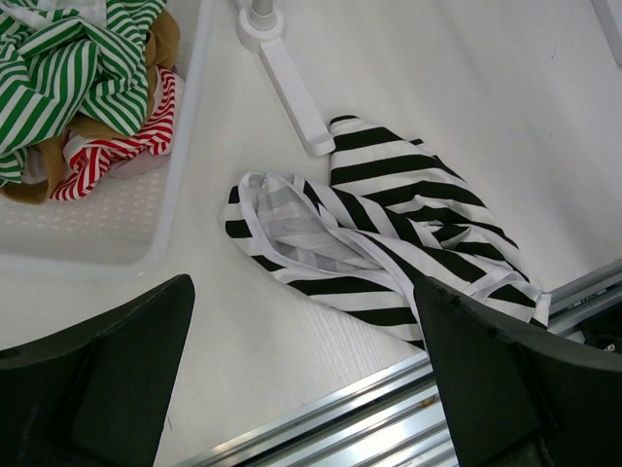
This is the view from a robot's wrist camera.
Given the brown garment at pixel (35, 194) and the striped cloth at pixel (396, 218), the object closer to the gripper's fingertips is the striped cloth.
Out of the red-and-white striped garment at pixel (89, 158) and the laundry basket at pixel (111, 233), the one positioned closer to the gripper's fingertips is the red-and-white striped garment.
